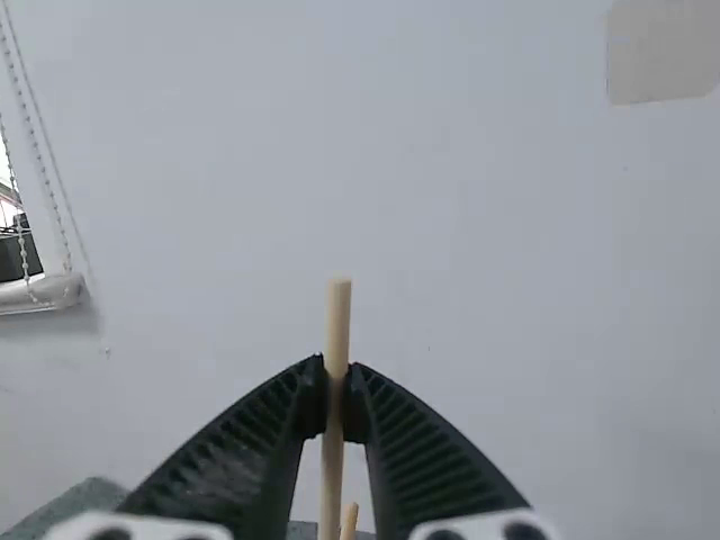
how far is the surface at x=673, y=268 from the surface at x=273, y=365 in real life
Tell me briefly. About 34.1 cm, straight-line.
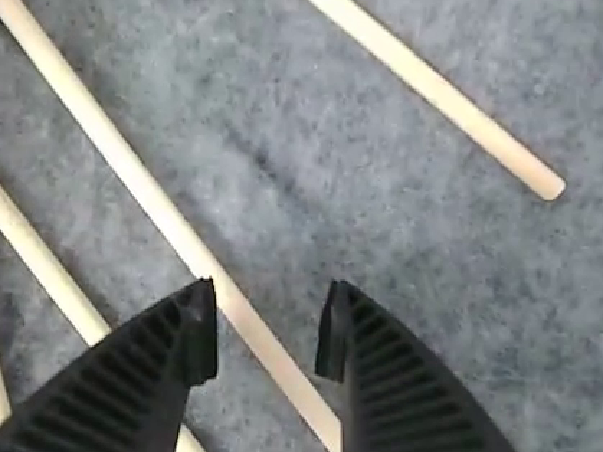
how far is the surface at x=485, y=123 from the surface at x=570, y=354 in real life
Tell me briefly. About 5.4 cm, straight-line.
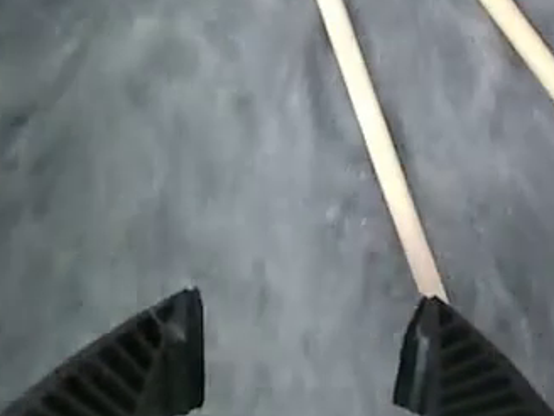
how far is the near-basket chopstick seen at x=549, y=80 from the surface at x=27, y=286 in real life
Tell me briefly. About 13.5 cm, straight-line.
